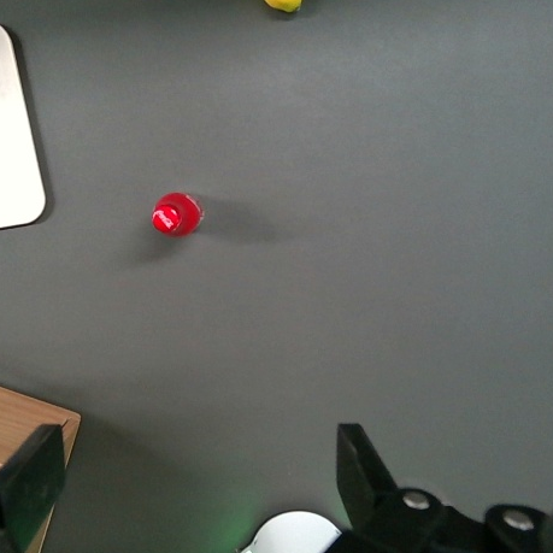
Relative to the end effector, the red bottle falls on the left.
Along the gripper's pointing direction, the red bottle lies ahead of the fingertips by thirty-nine centimetres.
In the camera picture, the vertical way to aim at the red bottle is up.
